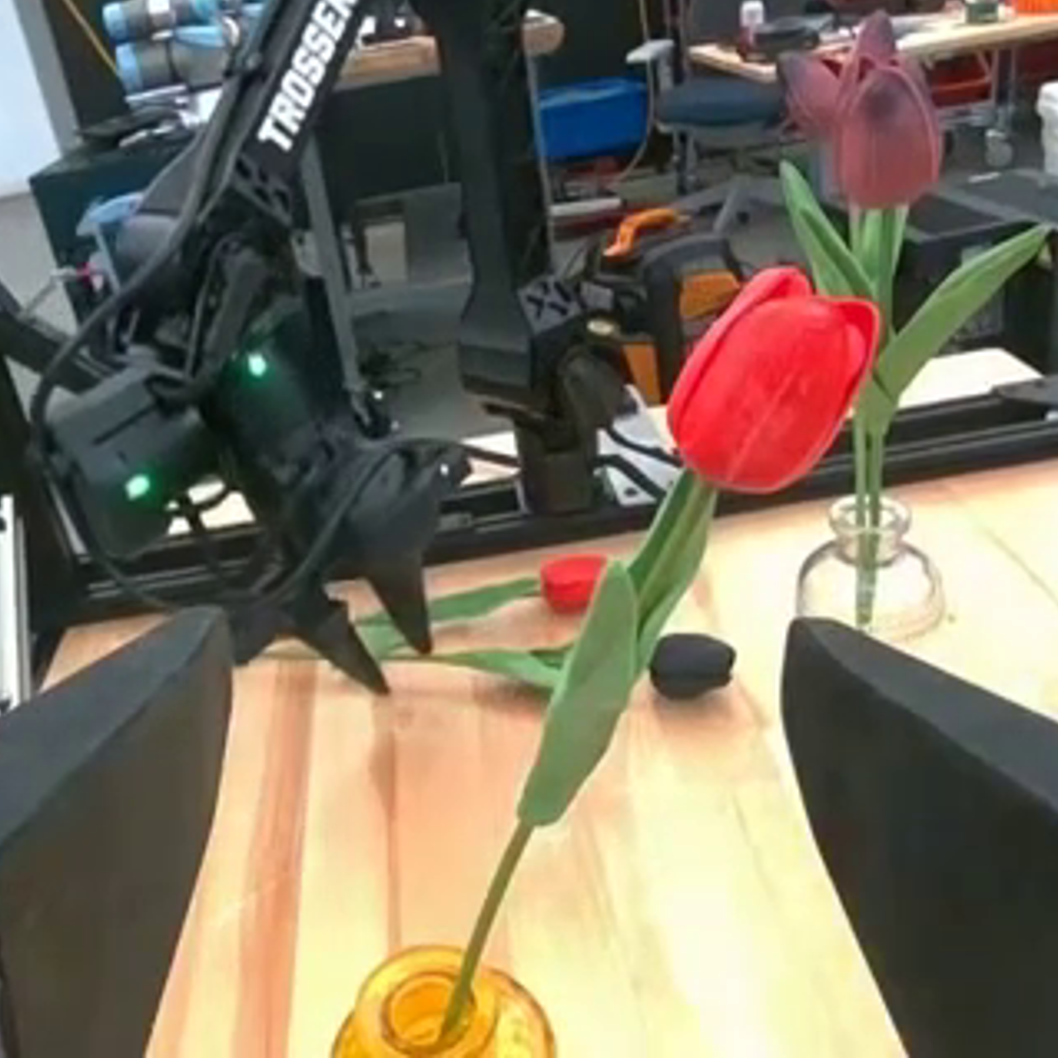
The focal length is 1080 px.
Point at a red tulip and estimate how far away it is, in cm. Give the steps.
Location: (774, 376)
Endpoints: (718, 485), (812, 296)
Size in the image = √((812 - 718)² + (485 - 296)²) = 211 px
Real size ≈ 4.2 cm
Distance = focal length · real size / size in the image = 1080 · 4.2 / 211 = 21.5 cm
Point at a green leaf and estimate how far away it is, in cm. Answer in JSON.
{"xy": [588, 704], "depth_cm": 24.1}
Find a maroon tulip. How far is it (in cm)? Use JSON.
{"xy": [883, 101], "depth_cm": 32.2}
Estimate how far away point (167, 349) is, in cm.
50.6
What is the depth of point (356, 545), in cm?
52.8
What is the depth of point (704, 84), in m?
3.454
